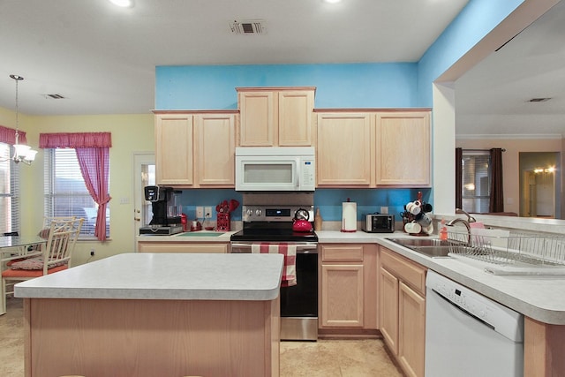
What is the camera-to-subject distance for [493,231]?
1494 millimetres

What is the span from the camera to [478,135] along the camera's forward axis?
5879mm

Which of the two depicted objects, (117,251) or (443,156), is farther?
(117,251)

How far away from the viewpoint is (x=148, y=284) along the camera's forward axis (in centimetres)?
95

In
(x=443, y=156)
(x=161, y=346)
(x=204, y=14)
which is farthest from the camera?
(x=443, y=156)

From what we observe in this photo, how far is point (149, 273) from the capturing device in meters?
1.11

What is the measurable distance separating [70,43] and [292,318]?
3130 millimetres

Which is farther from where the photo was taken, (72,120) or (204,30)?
(72,120)

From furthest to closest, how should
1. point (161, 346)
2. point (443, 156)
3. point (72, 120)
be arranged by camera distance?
point (72, 120)
point (443, 156)
point (161, 346)

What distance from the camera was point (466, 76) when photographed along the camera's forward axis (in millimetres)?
3381

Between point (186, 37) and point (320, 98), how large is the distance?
1403 mm

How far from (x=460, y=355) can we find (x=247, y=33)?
2623 mm

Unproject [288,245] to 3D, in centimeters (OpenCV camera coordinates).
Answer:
(5, 48, 242)

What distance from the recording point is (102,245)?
4.89 meters

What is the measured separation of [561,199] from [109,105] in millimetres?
8515

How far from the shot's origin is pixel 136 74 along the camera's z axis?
331 centimetres

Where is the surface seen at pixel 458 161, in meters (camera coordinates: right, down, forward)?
(3.55, -0.55, 5.89)

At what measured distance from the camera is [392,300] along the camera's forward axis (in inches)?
83.8

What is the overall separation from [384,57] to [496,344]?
2.71m

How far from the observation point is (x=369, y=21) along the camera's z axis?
2334 mm

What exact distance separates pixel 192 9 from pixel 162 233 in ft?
6.18

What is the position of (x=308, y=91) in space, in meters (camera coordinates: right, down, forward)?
(0.25, -0.92, 2.76)
